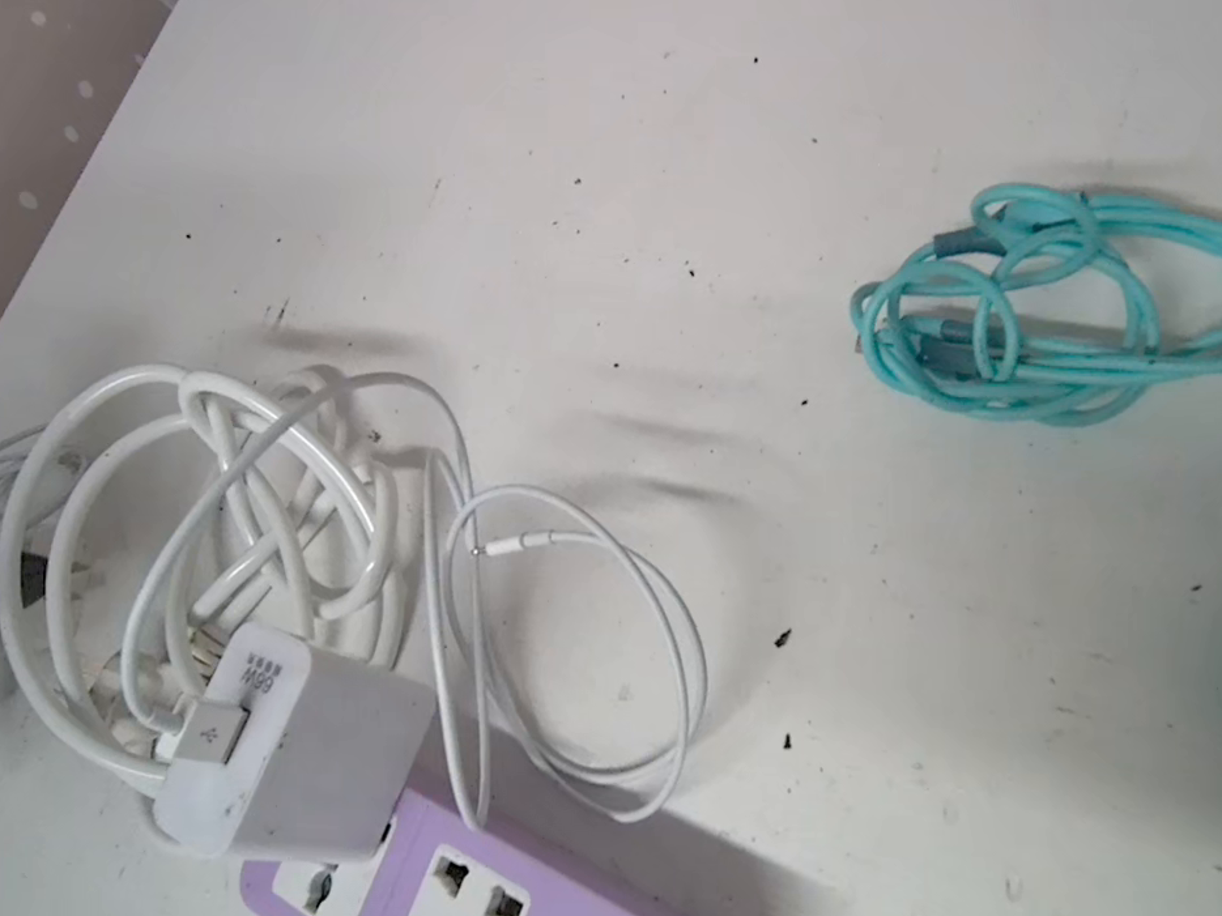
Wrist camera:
Before I pick it up, is the white plug at pixel (301, 736) wider than 4 cm?
=> yes
